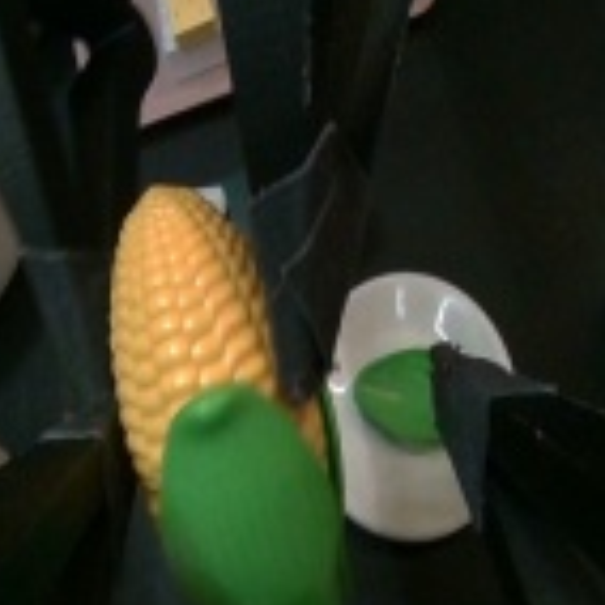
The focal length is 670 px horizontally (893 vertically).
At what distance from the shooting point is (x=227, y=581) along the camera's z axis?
78mm

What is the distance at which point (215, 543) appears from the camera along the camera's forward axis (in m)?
0.077

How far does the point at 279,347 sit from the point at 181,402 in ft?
0.040

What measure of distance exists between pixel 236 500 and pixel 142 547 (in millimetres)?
306

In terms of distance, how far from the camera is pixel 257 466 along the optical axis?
76 mm

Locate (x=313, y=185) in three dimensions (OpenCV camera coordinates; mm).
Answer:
(1, -10, 75)

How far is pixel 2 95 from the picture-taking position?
0.299ft

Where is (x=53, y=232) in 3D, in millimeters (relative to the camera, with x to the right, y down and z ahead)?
(-35, -7, 92)

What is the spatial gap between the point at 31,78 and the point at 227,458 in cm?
5.2

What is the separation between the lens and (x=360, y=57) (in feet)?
0.303

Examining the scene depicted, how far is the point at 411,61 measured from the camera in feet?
1.483

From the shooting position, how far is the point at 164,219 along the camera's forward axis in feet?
0.277

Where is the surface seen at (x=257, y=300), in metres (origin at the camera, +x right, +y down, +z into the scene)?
(-0.006, 0.000, 0.081)

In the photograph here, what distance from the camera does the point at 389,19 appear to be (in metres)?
0.095

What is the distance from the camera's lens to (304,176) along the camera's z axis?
7.5 cm
